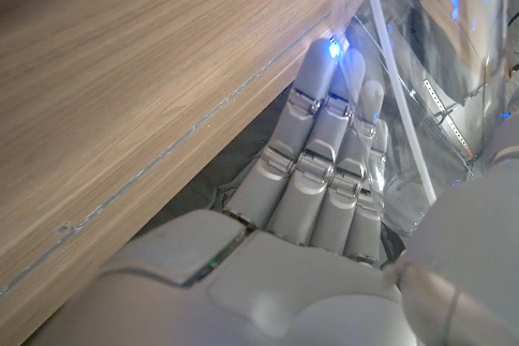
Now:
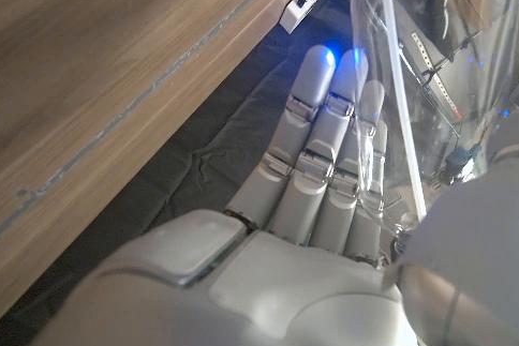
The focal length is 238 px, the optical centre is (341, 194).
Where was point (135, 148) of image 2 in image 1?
[167, 184]
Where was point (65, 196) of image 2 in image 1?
[99, 230]
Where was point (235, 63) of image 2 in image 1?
[263, 106]
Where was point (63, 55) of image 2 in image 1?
[126, 105]
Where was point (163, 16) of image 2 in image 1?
[212, 69]
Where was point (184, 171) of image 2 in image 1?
[208, 206]
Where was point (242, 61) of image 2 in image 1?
[270, 104]
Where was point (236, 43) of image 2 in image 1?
[267, 89]
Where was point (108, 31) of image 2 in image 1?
[166, 84]
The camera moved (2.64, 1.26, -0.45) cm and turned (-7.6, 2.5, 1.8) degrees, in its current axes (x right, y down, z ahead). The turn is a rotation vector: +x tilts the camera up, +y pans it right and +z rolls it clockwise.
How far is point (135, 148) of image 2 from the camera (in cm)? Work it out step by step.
In image 1: (167, 184)
Lens distortion: small
Corrected for the turn = (167, 184) rotated by (7.6, -2.5, -1.8) degrees = (147, 157)
Parallax in x = 147 - 135 = 12 px
Pixels from centre = 147 - 341 = -194 px
Depth = (focal length * move right - pixels from centre * move ahead) / parallax = (238 * 2.64 - (-194) * (-0.45)) / 12 = (628.32 - 87.3) / 12 = 541.02 / 12 = 45.1 cm
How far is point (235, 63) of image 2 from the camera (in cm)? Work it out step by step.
In image 1: (263, 106)
Lens distortion: small, but non-square pixels can throw off triangulation
Estimated depth: about 65.6 cm
